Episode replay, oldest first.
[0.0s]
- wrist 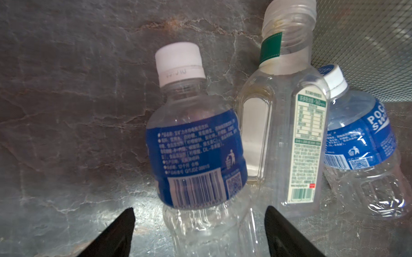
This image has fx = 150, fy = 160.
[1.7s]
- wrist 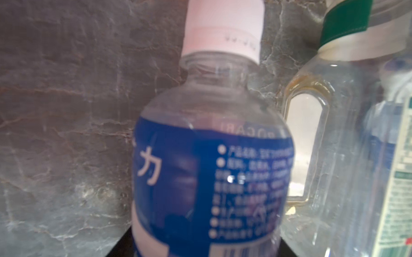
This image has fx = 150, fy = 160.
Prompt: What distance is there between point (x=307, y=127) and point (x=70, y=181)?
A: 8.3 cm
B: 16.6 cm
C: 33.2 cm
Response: B: 16.6 cm

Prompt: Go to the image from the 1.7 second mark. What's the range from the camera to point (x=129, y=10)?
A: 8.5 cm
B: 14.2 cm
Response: A: 8.5 cm

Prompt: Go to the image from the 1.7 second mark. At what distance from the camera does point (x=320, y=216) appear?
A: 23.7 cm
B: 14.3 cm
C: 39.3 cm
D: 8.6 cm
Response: B: 14.3 cm

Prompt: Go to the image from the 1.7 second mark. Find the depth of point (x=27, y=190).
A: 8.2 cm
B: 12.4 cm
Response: A: 8.2 cm

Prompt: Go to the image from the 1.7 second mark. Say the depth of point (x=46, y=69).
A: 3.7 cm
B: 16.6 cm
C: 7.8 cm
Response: C: 7.8 cm

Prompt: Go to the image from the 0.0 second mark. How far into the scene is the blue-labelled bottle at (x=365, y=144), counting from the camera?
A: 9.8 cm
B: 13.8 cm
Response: B: 13.8 cm

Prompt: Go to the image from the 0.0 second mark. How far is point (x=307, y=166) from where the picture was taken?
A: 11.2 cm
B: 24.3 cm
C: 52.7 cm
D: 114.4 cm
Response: A: 11.2 cm

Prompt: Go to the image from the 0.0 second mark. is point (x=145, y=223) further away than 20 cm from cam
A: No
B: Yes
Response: A: No

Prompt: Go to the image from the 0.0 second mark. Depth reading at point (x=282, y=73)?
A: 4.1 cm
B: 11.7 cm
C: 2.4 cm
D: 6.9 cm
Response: B: 11.7 cm

